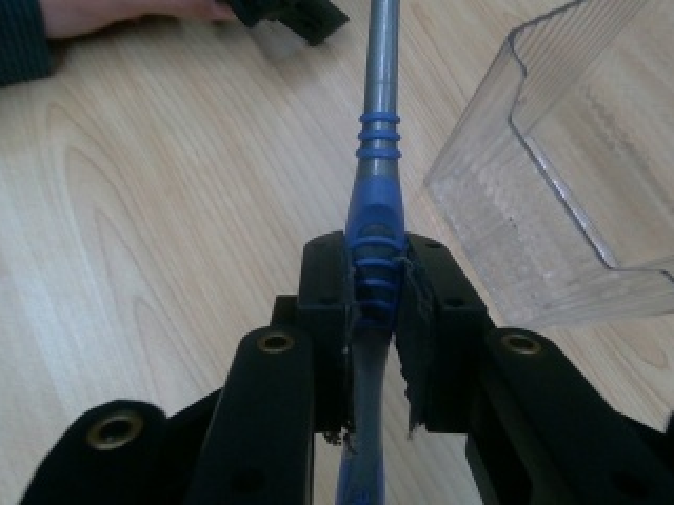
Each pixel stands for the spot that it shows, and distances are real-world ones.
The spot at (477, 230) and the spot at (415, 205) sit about 3.9 cm from each other.
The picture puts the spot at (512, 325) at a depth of 23.7 cm.
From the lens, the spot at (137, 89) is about 24.8 cm away.
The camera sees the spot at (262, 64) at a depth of 26.5 cm.
